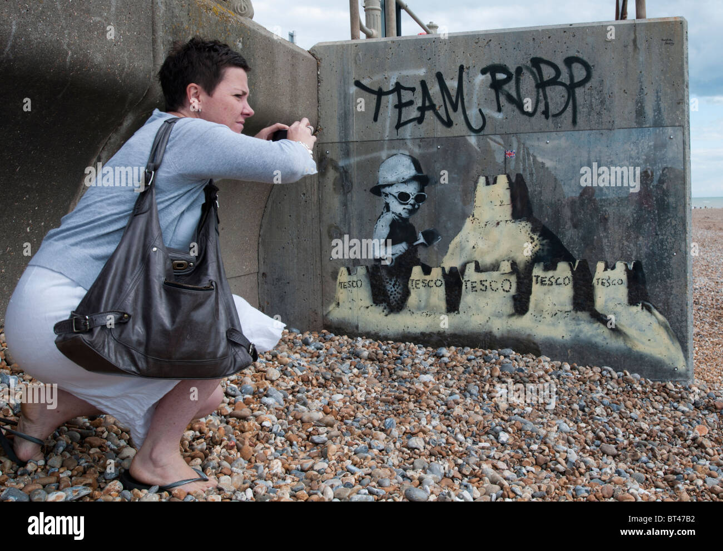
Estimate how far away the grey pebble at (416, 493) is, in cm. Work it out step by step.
Endpoints: (404, 494), (428, 494)
True span ≈ 10.4 cm
Span in the image = 428 - 404 = 24 px
Focal length ≈ 630 px
Distance from the camera = focal length * true span / span in the image = 630 * 10.4 / 24 = 273.0 cm
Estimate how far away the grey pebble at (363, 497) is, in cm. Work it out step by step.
Endpoints: (349, 497), (374, 497)
True span ≈ 9.9 cm
Span in the image = 374 - 349 = 25 px
Distance from the camera = focal length * true span / span in the image = 630 * 9.9 / 25 = 249.5 cm
